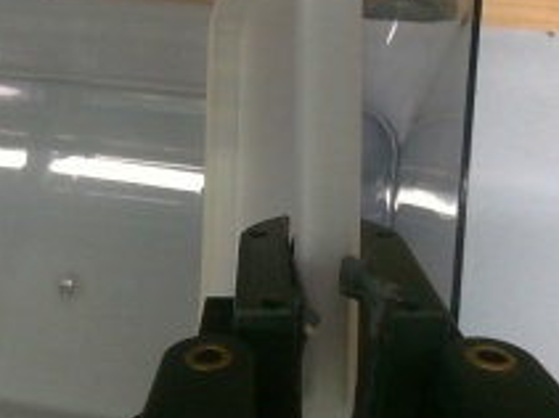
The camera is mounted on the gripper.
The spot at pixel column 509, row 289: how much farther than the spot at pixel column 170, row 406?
13.7 centimetres

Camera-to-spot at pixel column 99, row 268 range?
20.8 centimetres

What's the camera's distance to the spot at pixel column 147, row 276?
20.7 centimetres

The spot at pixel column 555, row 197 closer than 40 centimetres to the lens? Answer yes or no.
yes

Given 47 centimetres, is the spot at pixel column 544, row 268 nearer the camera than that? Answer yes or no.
yes

